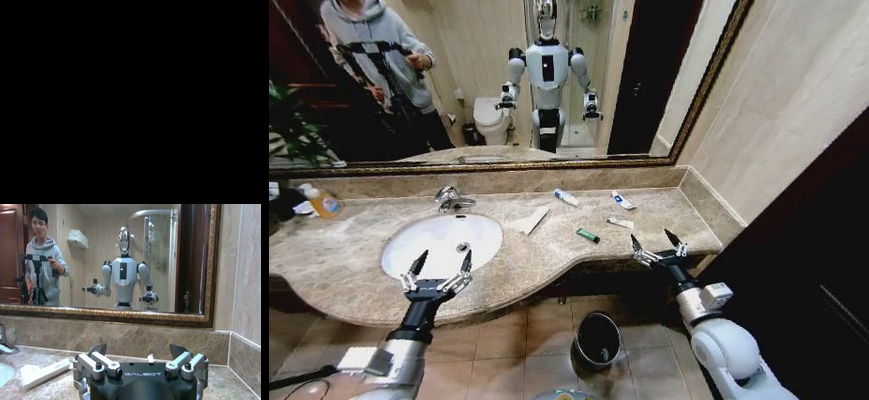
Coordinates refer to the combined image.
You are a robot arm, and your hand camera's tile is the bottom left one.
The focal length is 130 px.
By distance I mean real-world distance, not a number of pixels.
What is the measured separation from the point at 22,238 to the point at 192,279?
8.434 feet

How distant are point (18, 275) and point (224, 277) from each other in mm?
2708

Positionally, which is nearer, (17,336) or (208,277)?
(208,277)

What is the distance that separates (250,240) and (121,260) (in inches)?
43.79

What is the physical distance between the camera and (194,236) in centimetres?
146.3

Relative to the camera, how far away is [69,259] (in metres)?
2.604

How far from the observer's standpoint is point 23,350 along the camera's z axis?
0.697m

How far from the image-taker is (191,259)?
5.127 ft

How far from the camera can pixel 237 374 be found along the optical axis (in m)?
0.558

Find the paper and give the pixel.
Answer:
(30, 373)

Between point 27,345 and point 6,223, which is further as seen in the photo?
point 6,223

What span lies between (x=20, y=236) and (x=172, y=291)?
2531mm

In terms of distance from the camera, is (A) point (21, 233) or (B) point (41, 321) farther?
(A) point (21, 233)

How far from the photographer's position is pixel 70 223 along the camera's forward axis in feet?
8.513

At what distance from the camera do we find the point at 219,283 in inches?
23.89

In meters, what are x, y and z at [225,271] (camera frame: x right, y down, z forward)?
(0.432, -0.116, 0.600)

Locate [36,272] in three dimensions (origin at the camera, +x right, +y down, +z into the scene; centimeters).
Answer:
(-115.0, -29.2, 158.8)

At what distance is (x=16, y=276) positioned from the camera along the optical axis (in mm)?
2125
